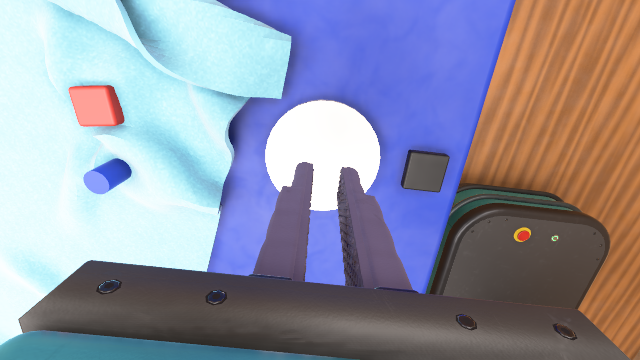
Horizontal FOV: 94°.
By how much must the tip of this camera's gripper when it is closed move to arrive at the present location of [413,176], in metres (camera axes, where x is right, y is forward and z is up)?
(0.079, 0.058, 0.004)

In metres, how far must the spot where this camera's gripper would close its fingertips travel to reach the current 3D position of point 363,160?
0.07

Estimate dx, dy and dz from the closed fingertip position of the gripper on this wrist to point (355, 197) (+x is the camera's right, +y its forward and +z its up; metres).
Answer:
(0.015, -0.051, -0.008)

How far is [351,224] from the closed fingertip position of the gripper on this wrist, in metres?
0.08

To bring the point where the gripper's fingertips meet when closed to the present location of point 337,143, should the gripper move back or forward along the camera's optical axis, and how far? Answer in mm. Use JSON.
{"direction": "forward", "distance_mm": 49}

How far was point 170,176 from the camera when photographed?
239 mm

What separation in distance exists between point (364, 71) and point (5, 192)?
34.6cm

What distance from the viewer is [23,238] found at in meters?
0.30

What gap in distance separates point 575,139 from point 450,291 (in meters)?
0.69

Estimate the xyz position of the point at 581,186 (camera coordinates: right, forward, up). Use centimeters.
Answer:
(96.4, 111.1, -2.4)

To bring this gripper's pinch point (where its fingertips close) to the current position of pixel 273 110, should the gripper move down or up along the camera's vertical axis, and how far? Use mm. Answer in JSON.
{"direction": "up", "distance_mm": 60}

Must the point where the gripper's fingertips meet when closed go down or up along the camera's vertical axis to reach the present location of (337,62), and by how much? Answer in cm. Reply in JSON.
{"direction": "up", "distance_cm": 9.5}

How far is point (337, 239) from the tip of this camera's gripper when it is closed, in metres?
0.11

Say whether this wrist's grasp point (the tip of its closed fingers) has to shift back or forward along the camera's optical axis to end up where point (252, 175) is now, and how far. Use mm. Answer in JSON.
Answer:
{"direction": "forward", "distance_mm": 69}

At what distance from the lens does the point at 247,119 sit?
259 mm

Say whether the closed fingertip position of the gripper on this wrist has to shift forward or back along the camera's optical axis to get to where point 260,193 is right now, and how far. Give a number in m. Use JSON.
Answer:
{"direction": "forward", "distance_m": 0.076}

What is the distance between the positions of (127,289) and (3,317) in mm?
431

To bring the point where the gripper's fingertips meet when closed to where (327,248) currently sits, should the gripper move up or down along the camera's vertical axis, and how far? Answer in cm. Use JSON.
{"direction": "down", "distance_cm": 6.9}

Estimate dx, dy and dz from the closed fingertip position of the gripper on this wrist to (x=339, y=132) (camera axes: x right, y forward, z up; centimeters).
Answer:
(1.3, 4.6, 4.1)

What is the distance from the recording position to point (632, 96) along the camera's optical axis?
994mm
